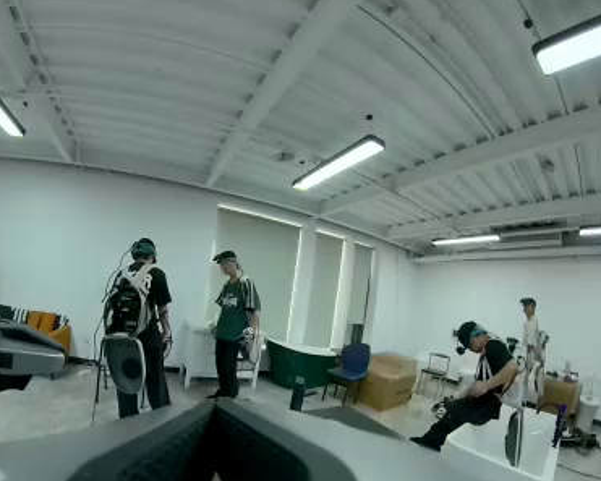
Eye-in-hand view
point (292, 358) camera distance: 3.2 meters
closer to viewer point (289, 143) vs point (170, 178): point (289, 143)
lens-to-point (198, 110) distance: 2.1 meters
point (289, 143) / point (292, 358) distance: 2.7 meters
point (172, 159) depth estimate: 3.0 meters
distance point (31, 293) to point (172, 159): 2.7 meters
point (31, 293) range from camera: 1.9 meters
